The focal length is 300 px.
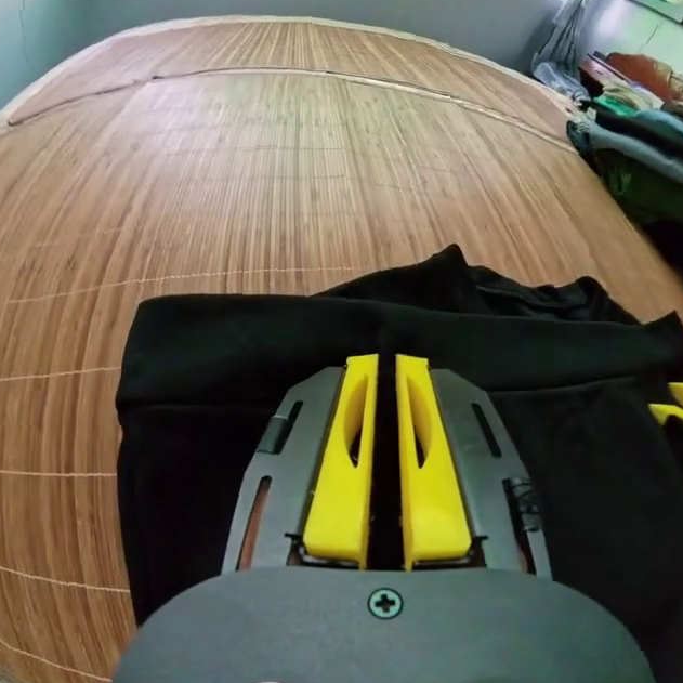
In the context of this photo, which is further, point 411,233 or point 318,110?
point 318,110

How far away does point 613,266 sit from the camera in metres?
0.372

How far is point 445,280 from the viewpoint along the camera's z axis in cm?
24.6

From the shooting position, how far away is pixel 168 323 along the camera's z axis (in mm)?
182

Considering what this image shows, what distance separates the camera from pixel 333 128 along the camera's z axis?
37.0cm

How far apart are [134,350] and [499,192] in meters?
0.461

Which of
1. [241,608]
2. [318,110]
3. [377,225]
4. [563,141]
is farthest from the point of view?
[563,141]

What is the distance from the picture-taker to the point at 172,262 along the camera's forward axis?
240 millimetres

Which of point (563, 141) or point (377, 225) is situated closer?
point (377, 225)

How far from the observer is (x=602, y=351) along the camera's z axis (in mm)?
238

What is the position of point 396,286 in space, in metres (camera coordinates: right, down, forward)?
(0.043, -0.045, 0.240)

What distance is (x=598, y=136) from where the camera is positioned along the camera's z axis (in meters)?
0.472

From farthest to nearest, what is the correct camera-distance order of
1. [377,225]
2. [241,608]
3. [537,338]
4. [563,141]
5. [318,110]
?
[563,141] → [318,110] → [377,225] → [537,338] → [241,608]

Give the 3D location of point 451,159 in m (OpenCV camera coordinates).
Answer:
(0.151, -0.269, 0.387)

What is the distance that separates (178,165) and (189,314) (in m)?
0.237

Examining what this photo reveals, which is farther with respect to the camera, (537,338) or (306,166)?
(306,166)

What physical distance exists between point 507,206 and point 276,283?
331 millimetres

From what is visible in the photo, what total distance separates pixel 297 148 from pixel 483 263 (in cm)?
25.6

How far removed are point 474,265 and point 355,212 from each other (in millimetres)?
133

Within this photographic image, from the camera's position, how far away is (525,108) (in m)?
0.660

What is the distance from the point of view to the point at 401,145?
376 mm

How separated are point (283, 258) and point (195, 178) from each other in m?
0.157

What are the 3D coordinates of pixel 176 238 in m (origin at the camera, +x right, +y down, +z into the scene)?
(-0.150, -0.093, 0.252)
